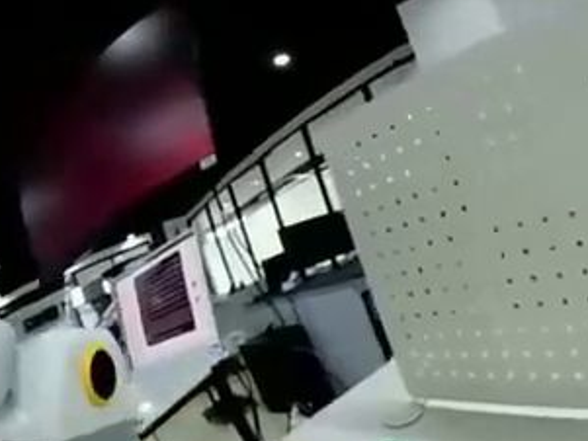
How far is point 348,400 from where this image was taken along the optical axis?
0.59 metres

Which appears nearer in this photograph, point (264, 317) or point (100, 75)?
point (100, 75)

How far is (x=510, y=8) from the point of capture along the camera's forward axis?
2.36m

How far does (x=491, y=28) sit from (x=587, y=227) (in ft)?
8.54

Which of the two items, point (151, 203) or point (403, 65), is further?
point (403, 65)

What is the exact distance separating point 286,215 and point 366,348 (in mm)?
3579

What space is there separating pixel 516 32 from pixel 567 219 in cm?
17.1

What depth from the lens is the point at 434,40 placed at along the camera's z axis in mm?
2658

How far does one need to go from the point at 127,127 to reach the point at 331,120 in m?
4.09

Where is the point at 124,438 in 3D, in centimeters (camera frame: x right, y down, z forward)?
(-9.0, 9.6, 17.1)

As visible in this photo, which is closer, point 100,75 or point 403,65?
point 100,75

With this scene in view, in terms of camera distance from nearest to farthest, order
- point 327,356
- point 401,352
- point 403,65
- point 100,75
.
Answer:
point 401,352
point 100,75
point 327,356
point 403,65

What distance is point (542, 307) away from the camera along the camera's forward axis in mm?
321

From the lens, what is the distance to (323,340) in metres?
2.44

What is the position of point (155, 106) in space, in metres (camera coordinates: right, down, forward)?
(-0.249, -0.206, 0.679)

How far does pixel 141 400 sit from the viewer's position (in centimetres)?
67.7

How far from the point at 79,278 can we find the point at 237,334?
3.05 meters

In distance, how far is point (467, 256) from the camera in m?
0.38

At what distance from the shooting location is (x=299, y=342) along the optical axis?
2551 mm

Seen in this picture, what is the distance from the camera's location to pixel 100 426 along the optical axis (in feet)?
0.50

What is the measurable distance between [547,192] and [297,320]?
2.40m

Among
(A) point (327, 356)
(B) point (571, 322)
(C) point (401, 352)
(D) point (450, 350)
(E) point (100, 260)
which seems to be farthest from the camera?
(E) point (100, 260)

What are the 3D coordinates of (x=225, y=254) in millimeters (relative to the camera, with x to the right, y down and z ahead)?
(-1081, 495, 6467)
